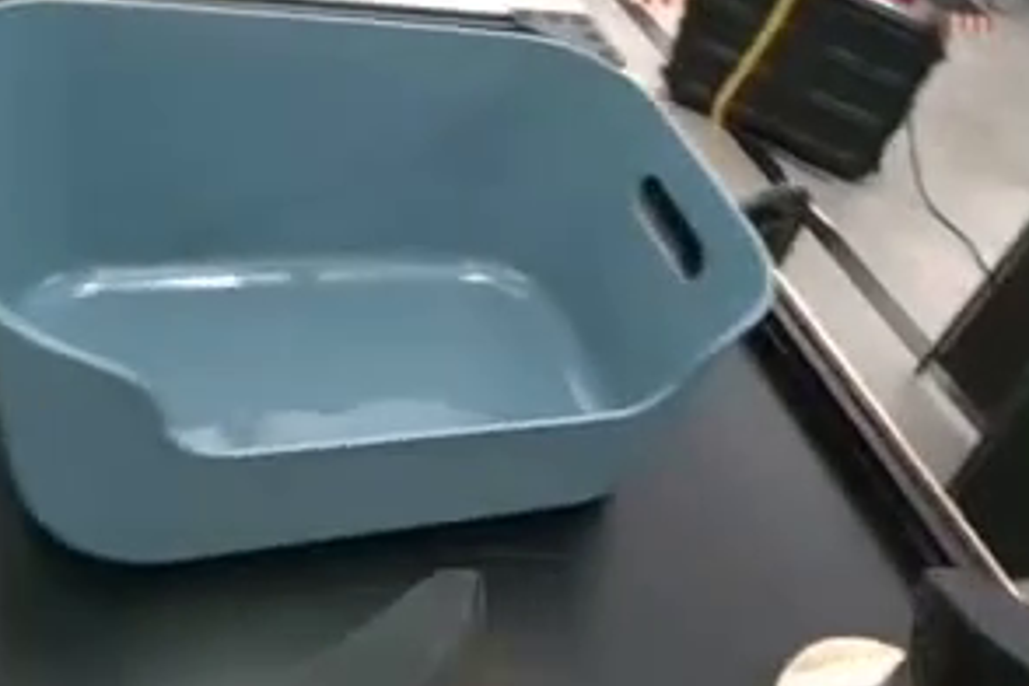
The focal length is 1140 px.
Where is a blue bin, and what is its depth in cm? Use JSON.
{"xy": [355, 253], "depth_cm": 52.1}
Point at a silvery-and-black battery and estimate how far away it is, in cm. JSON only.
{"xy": [824, 103], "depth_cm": 241.5}
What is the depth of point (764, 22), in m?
2.266
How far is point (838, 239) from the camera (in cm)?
235.6
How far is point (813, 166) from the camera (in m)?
2.524
